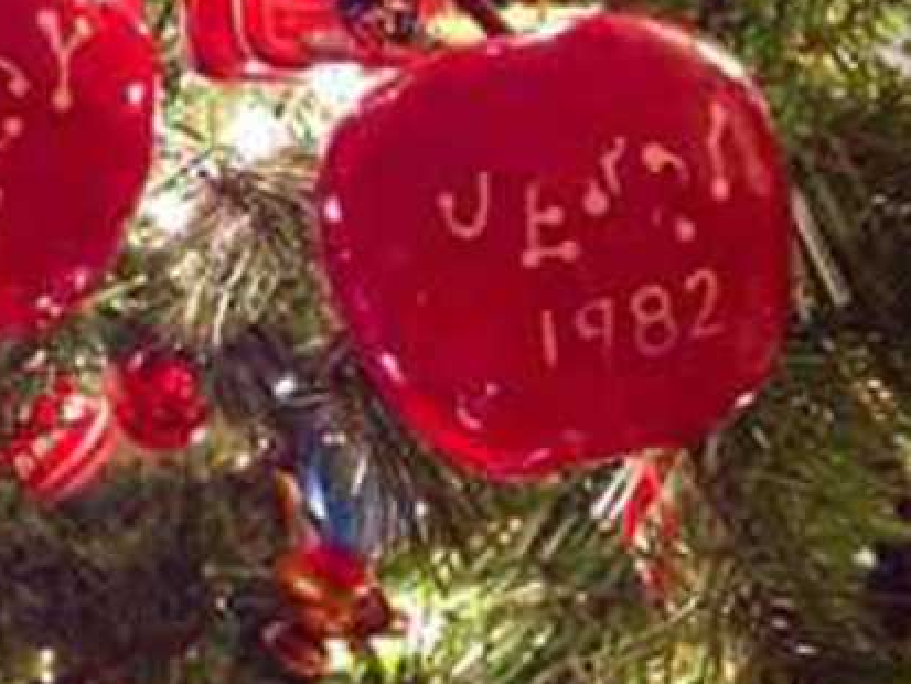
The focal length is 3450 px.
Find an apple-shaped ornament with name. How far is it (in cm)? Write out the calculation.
Location: (563, 243)
Edges: (338, 296), (784, 190)
Apparent size = sqrt((784 - 338)^2 + (296 - 190)^2) = 458 px
Physical size: about 6.9 cm
Distance = focal length * physical size / apparent size = 3450 * 6.9 / 458 = 52.0 cm
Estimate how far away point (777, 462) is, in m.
0.60
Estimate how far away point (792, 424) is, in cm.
60.5
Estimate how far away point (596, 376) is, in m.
0.52
